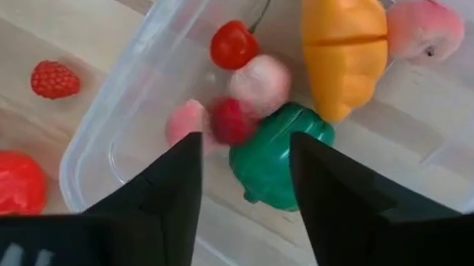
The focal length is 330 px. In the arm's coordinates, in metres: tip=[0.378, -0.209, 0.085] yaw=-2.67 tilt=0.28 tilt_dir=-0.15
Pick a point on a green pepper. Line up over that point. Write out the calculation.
Green pepper: at (279, 154)
Spot straight below the gripper: (267, 102)
Offset right in the image: about 0.007 m
Offset up in the image: about -0.023 m
Image right, in the arm's axes = (cos(yaw), sin(yaw)) = (cos(-2.67), sin(-2.67)) = (-0.891, -0.454)
Image up, in the arm's axes = (-sin(yaw), cos(yaw)) = (0.454, -0.891)
Move = offset right * image right + offset up * image up = 0.007 * (-0.891, -0.454) + (-0.023) * (0.454, -0.891) = (-0.017, 0.017) m
New position = tip + move = (0.378, -0.209) + (-0.017, 0.017) = (0.361, -0.192) m
Length of the move = sqrt((-0.017)^2 + 0.017^2) = 0.024 m
Lined up already (within 0.02 m)? 0.024 >= 0.02, so no
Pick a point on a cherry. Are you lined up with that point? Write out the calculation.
Cherry: at (233, 45)
Spot straight below the gripper: (267, 102)
Offset right in the image: about -0.018 m
Offset up in the image: about 0.027 m
Image right, in the arm's axes = (cos(yaw), sin(yaw)) = (cos(-2.67), sin(-2.67)) = (-0.891, -0.454)
Image up, in the arm's axes = (-sin(yaw), cos(yaw)) = (0.454, -0.891)
Move = offset right * image right + offset up * image up = -0.018 * (-0.891, -0.454) + 0.027 * (0.454, -0.891) = (0.028, -0.016) m
New position = tip + move = (0.378, -0.209) + (0.028, -0.016) = (0.406, -0.225) m
Length of the move = sqrt(0.028^2 + (-0.016)^2) = 0.032 m
Lined up (within 0.02 m)? 0.032 >= 0.02, so no
